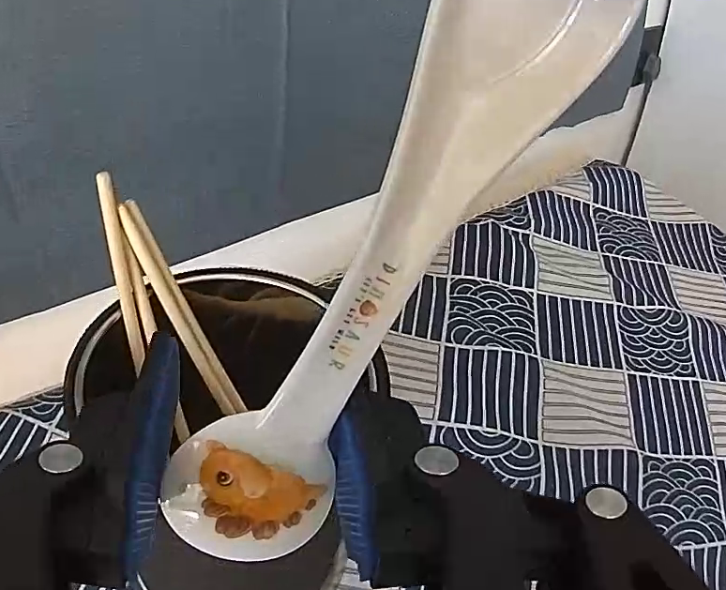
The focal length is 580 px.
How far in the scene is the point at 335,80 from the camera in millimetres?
403

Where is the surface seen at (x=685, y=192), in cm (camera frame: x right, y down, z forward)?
(51.4, -13.5, 79.7)

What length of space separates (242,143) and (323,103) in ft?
0.228

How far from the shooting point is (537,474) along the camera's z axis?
13.49 inches

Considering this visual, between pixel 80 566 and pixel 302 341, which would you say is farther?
pixel 302 341

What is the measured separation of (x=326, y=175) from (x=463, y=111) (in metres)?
0.390

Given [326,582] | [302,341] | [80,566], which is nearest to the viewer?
[80,566]

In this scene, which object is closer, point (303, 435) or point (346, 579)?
point (303, 435)

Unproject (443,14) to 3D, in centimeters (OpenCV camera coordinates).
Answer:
(1.4, -4.3, 8.2)

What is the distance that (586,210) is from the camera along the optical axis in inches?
21.94

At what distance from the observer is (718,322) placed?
463mm

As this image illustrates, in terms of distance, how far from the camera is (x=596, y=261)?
1.666 feet

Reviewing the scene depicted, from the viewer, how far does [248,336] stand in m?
0.224

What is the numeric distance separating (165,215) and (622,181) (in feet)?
1.581

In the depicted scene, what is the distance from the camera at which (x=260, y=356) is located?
0.228 metres

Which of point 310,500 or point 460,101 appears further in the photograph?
point 310,500

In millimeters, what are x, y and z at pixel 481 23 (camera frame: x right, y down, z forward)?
(20, -41, 81)

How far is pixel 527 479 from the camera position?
0.339 metres

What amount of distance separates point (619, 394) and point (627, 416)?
20mm

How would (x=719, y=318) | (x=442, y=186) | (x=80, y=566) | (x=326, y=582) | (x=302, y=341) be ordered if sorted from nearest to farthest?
(x=80, y=566) → (x=442, y=186) → (x=302, y=341) → (x=326, y=582) → (x=719, y=318)

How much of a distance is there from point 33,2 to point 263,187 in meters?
0.224

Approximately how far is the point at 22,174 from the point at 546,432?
37.3cm

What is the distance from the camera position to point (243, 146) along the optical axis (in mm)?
389
